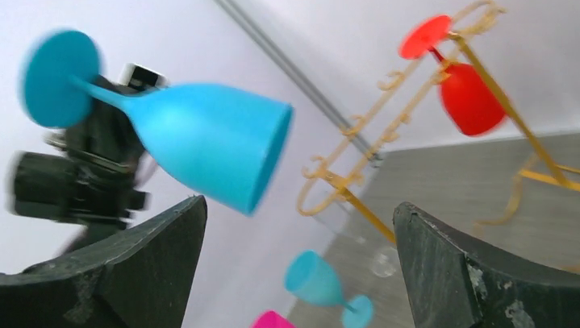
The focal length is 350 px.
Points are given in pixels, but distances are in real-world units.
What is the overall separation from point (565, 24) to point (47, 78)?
2.094ft

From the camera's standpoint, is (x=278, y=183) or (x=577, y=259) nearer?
(x=577, y=259)

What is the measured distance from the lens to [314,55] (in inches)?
34.20

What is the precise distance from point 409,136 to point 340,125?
20.6cm

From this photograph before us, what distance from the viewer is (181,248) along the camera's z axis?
12.0 centimetres

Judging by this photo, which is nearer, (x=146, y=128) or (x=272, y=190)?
(x=146, y=128)

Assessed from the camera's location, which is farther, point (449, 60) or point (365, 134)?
point (365, 134)

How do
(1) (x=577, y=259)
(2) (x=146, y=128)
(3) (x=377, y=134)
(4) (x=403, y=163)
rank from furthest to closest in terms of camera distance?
(3) (x=377, y=134) > (4) (x=403, y=163) > (1) (x=577, y=259) > (2) (x=146, y=128)

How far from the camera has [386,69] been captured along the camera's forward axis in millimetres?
768

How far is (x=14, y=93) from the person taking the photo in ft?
2.255

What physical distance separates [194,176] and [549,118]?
0.672m

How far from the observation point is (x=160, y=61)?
2.661 ft

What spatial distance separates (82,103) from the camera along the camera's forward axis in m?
0.284

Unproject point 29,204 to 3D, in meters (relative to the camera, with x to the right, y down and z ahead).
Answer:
(-0.272, 0.042, 0.373)

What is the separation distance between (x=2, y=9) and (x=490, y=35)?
89.5 centimetres

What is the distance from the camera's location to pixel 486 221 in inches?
23.71

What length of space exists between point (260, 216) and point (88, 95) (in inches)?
25.77

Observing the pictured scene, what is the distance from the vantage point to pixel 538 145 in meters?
0.463

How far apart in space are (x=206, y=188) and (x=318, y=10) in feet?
2.055

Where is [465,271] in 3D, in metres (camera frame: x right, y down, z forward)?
(0.042, 0.026, 0.081)

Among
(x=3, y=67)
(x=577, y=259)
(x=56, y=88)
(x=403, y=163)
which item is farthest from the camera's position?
(x=403, y=163)

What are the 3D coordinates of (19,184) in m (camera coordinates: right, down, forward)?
(-0.277, 0.021, 0.366)

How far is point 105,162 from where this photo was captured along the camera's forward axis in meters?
0.339
